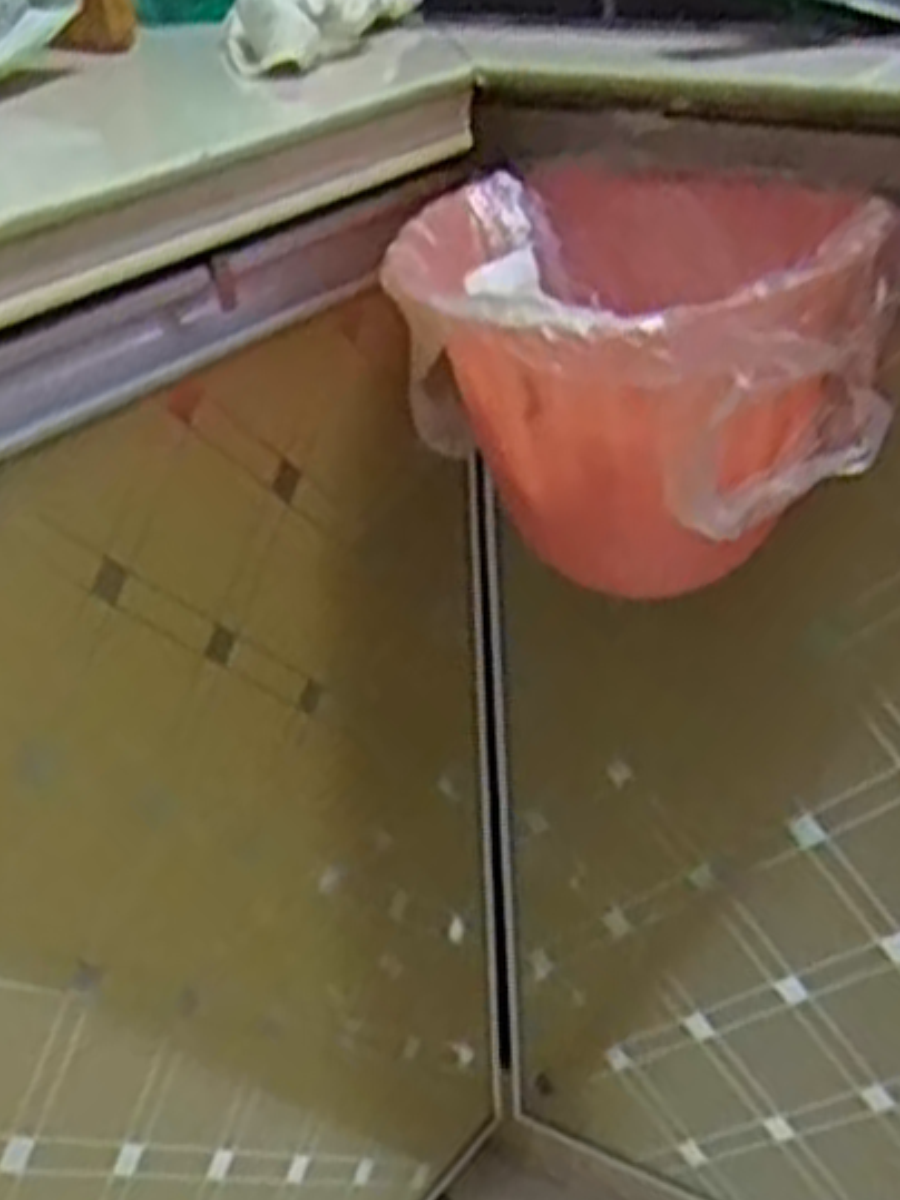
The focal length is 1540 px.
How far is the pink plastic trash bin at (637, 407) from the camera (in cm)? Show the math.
Endpoints: (379, 280), (895, 280)
Real size: about 20.2 cm
Size in pixels = 895 - 379 = 516 px
Depth = focal length * real size / size in pixels = 1540 * 20.2 / 516 = 60.3 cm
